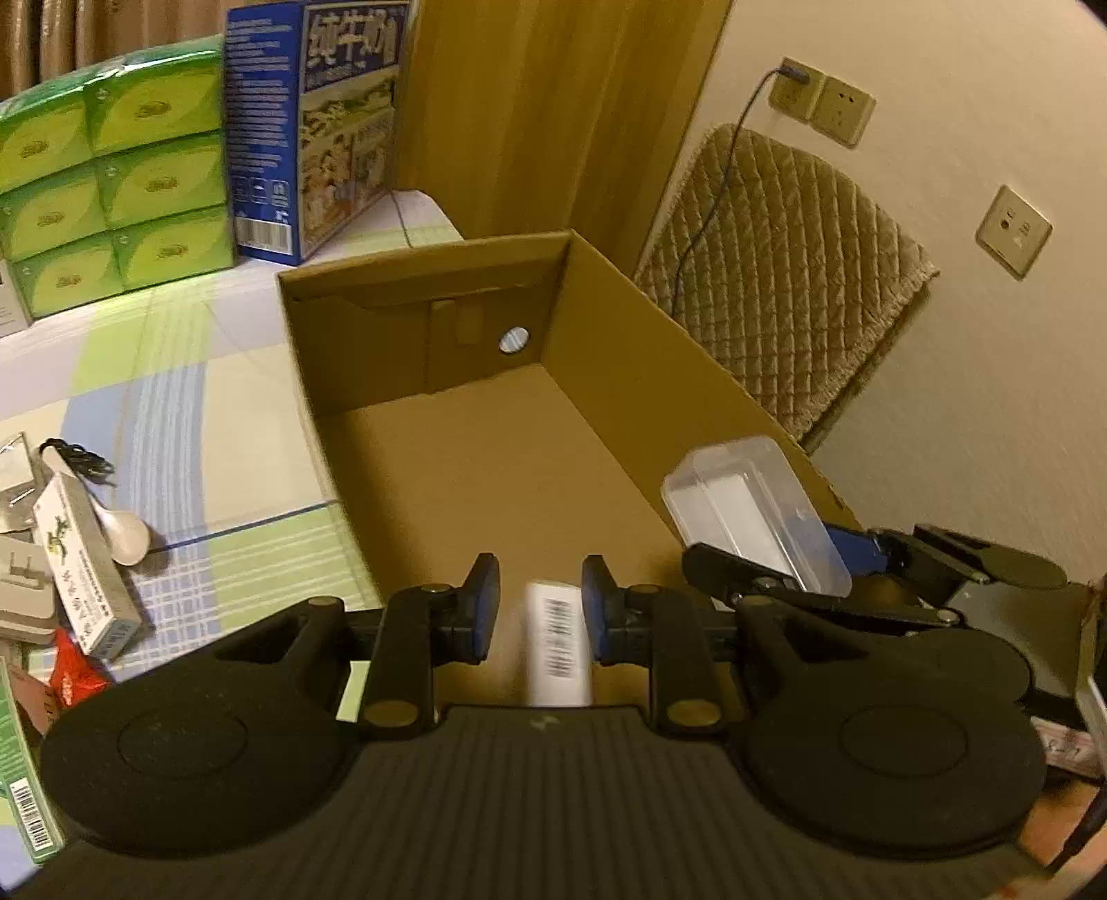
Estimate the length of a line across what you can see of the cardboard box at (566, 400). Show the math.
True size ≈ 24.4 cm
Endpoints: (348, 515), (689, 337)
Size in pixels = √((689 − 348)² + (515 − 337)²) = 385 px
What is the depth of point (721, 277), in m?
0.742
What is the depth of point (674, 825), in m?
0.041
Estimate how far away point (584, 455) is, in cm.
39.4
